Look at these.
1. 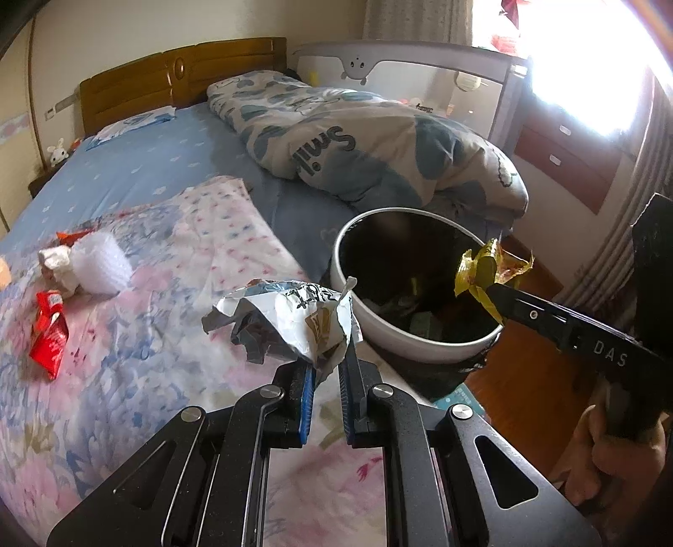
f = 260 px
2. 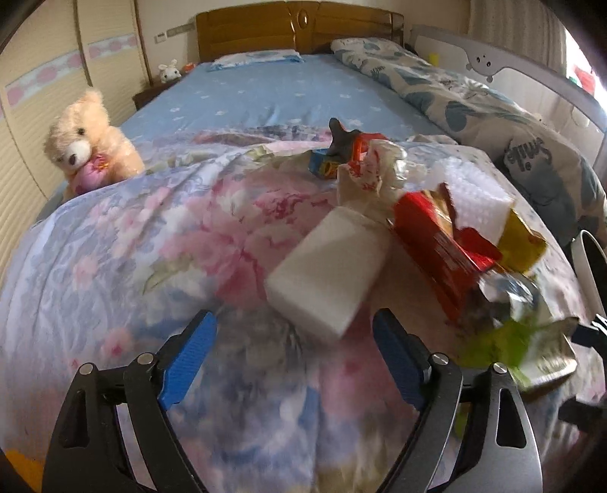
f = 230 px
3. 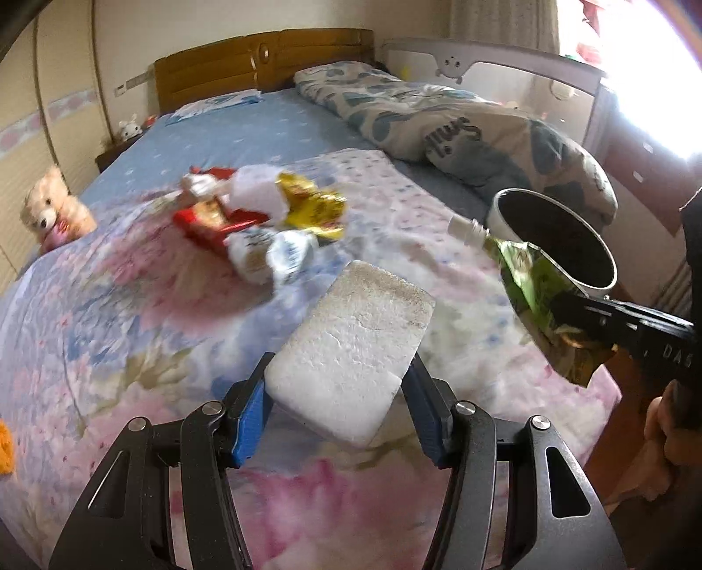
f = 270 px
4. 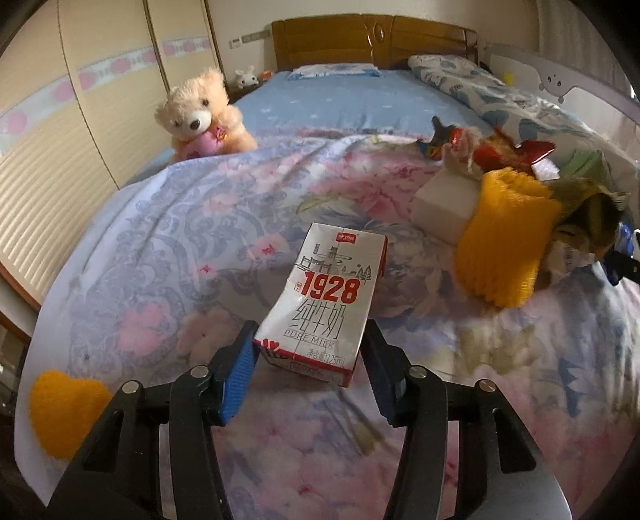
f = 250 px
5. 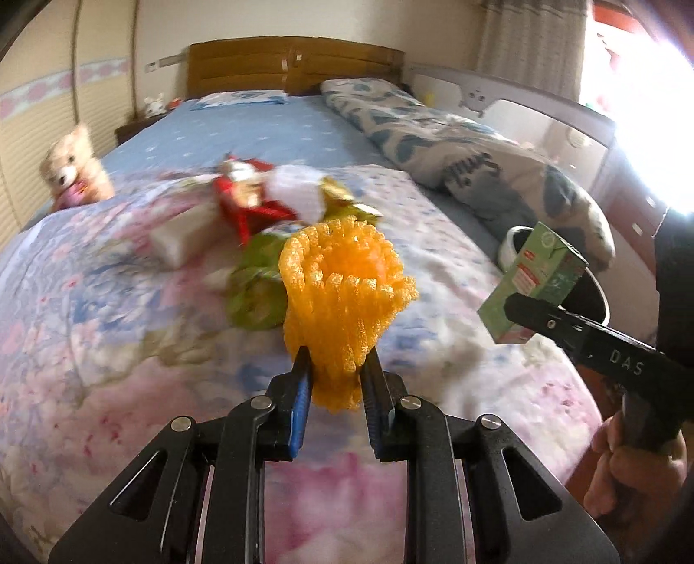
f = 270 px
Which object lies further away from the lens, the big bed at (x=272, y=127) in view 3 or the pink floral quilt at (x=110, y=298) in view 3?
the big bed

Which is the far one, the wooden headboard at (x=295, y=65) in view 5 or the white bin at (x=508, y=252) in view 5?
the wooden headboard

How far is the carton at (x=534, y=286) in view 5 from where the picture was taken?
13.6 cm

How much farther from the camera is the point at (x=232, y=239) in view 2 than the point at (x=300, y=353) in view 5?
7.3 cm

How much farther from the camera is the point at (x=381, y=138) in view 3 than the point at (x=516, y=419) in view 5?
47.8 cm

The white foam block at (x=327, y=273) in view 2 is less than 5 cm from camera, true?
no

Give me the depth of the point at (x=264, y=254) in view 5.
20.0 cm

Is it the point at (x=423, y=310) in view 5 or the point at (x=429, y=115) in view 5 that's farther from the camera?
the point at (x=429, y=115) in view 5

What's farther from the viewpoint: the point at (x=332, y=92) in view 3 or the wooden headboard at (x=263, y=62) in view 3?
the wooden headboard at (x=263, y=62) in view 3

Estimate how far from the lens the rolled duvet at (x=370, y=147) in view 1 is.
41.7 cm

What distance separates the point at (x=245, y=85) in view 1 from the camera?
139.4 cm

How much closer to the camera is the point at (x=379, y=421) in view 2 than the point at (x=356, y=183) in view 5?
29.7 cm

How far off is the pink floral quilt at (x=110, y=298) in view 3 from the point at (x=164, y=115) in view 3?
214.5 cm

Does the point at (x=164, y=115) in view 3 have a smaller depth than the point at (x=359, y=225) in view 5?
no

